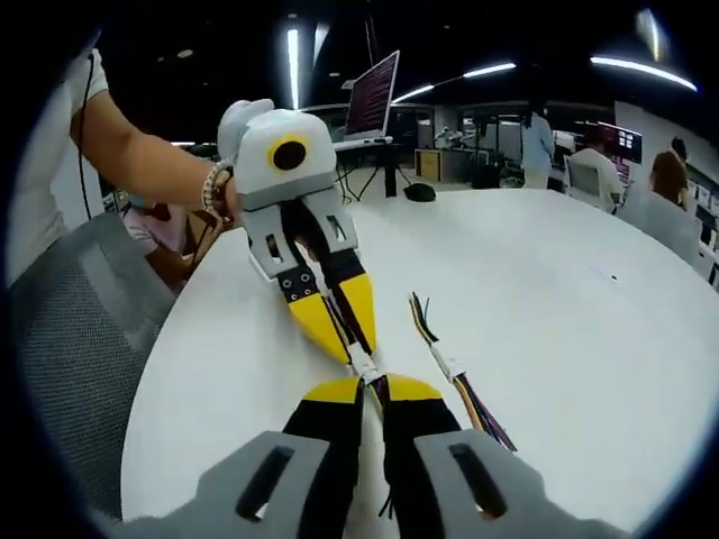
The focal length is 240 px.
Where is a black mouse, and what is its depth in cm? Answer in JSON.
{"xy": [418, 191], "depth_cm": 52.9}
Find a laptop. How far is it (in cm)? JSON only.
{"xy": [367, 115], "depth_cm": 54.3}
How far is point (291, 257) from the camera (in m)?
0.152
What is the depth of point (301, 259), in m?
0.159
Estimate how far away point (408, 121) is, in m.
4.978
